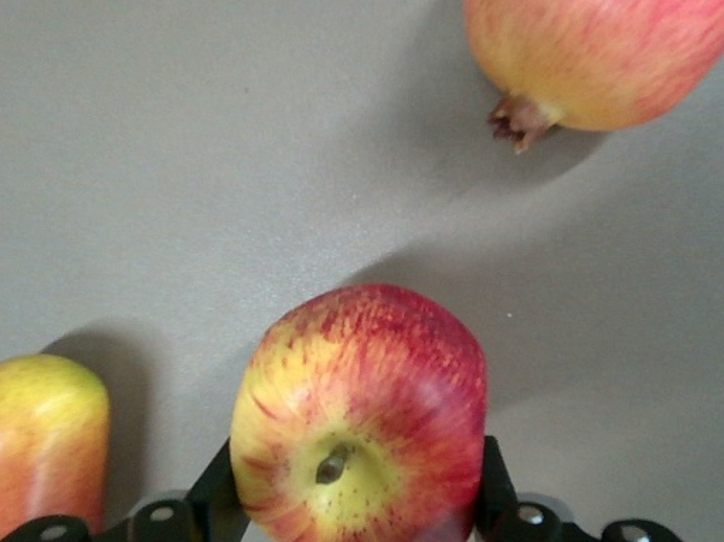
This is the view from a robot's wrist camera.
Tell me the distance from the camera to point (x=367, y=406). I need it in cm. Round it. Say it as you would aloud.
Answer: Twelve centimetres.
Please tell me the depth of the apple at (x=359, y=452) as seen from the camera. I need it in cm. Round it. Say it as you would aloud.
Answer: Twelve centimetres.
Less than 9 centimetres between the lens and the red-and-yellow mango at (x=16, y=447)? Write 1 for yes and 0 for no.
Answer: 0
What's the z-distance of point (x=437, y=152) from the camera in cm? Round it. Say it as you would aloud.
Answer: Twenty centimetres.
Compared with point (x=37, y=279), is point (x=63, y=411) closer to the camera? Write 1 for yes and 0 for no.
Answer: 1
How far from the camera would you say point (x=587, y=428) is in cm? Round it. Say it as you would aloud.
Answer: Twenty centimetres.
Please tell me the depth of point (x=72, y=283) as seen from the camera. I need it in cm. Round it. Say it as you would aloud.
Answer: Twenty-two centimetres.
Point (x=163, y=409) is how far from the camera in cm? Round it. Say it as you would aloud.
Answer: Twenty-two centimetres.
